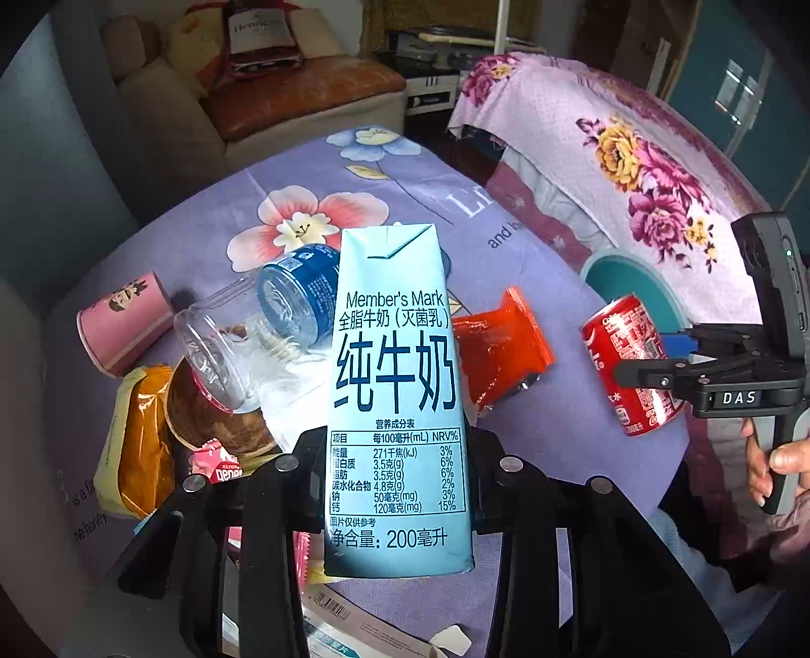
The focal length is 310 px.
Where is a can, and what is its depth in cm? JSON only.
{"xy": [620, 332], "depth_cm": 16.5}
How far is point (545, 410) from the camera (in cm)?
21.3
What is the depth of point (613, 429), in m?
0.204
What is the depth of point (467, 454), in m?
0.078
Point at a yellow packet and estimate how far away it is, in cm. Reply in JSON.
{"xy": [142, 421], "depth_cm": 17.0}
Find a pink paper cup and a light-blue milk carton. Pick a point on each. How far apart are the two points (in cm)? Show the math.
Pink paper cup: pixel (127, 321), depth ≈ 17.9 cm
Light-blue milk carton: pixel (398, 481), depth ≈ 7.3 cm
Offset across the image ≈ 21.8 cm
Depth offset = 17.9 - 7.3 = 10.6 cm
Total distance = √(offset across the image² + depth offset²) = √(21.8² + 10.6²) = 24.2 cm
